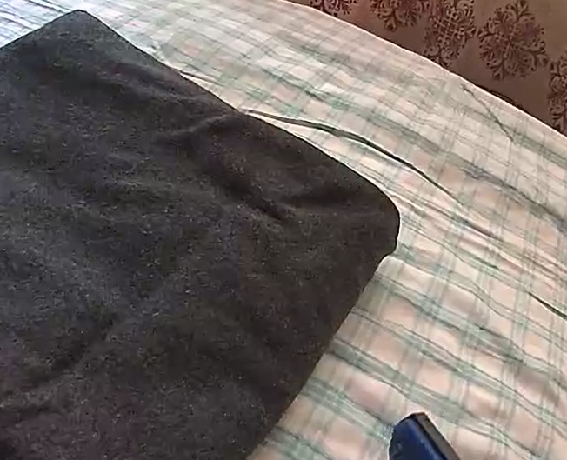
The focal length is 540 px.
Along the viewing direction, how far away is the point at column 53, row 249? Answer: 23.2 cm
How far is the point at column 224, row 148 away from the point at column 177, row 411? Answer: 14.9 cm
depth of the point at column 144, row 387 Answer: 20.1 cm
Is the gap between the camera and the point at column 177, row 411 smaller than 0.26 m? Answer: yes
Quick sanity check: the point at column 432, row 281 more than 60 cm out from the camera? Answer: no
